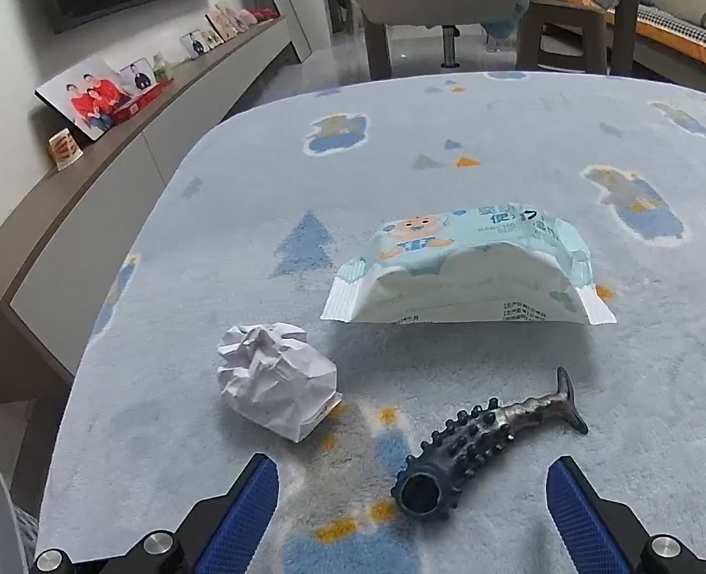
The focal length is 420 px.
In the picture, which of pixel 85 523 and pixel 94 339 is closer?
pixel 85 523

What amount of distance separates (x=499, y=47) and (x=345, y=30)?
163.5cm

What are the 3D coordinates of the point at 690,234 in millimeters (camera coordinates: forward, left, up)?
(186, -195, 40)

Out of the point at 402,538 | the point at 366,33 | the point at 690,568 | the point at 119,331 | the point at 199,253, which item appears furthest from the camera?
the point at 366,33

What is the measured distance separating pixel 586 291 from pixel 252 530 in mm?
138

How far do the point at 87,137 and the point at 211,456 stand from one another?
1040mm

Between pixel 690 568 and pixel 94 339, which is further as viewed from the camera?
pixel 94 339

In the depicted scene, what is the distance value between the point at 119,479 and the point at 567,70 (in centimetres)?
167.0

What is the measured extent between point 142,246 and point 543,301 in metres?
0.260

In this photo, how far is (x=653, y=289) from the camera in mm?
163

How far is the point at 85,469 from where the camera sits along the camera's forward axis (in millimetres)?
152

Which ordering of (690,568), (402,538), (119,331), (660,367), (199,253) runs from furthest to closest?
(199,253) → (119,331) → (660,367) → (402,538) → (690,568)

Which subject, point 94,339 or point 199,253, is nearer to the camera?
point 94,339

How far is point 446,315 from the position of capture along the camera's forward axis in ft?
0.520

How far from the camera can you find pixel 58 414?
68.1 cm

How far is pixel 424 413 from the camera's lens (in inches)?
5.63

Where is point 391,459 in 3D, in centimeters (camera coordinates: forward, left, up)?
(13.3, -1.2, -5.8)

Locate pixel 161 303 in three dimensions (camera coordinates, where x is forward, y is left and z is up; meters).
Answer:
(0.221, 0.110, -0.006)

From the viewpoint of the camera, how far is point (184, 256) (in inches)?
9.82

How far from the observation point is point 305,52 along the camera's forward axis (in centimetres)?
279.2

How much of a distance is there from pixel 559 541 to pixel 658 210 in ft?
0.690

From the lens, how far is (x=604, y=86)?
37.8 centimetres

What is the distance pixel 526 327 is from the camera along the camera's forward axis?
0.161 meters
